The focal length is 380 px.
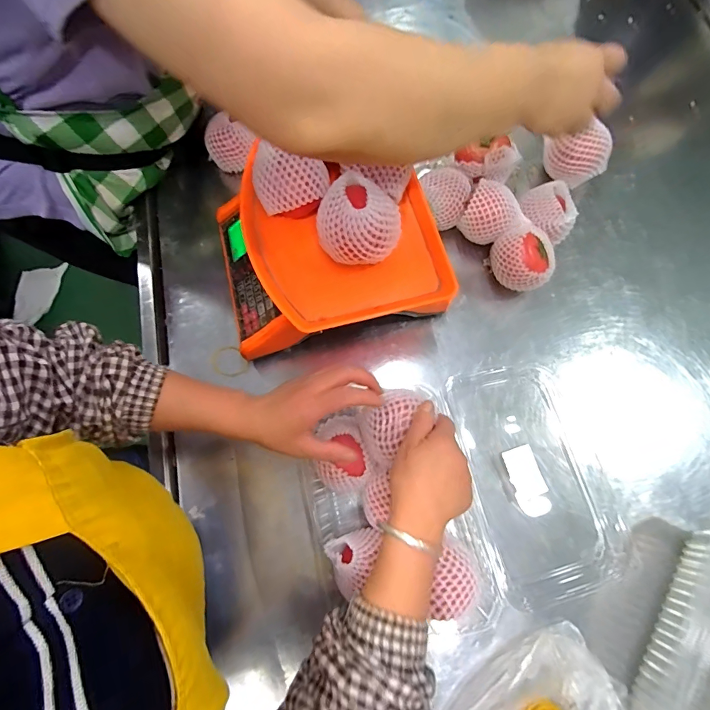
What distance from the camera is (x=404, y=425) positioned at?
0.399 metres

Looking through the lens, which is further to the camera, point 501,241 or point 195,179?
point 195,179

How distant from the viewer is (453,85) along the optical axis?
294 millimetres

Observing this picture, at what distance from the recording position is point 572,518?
0.466 m

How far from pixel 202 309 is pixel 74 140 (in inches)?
9.99

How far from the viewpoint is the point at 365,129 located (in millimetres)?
290

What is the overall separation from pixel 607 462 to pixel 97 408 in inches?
23.14

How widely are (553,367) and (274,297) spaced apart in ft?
1.260

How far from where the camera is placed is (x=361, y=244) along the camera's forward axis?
0.402 m

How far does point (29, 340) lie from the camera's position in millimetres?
308

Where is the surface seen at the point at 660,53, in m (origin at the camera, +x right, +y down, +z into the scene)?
(0.729, -0.720, 0.906)

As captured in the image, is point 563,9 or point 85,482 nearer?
point 85,482

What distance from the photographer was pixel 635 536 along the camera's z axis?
1.507 ft

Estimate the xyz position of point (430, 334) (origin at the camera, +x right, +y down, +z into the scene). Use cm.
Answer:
(10.9, -2.9, 54.3)

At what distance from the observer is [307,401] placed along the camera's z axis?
0.364 metres

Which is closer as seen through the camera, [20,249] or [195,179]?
[195,179]

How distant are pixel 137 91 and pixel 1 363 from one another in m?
0.367

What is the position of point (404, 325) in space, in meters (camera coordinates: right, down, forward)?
(0.072, -0.042, 0.548)

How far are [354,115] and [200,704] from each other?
392 millimetres

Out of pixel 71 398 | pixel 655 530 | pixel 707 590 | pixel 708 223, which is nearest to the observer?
pixel 71 398

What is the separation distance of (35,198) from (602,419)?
32.99 inches

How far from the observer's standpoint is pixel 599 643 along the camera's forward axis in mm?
434

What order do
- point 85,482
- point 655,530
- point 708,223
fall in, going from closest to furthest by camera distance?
point 85,482
point 655,530
point 708,223
